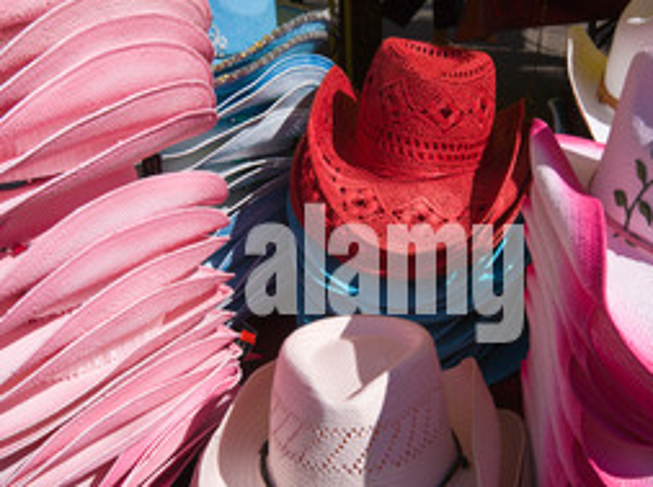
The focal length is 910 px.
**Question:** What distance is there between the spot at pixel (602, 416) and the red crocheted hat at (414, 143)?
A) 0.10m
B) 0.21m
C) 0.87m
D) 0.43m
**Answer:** D

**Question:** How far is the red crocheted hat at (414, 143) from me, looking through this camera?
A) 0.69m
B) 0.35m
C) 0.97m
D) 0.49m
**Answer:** C

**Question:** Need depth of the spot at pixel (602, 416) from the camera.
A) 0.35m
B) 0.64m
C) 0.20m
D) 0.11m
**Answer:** B

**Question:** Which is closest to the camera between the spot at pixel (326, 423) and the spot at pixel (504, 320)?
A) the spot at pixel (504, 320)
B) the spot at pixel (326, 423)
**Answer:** B

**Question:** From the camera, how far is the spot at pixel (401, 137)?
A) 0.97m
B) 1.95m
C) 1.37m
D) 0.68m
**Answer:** A

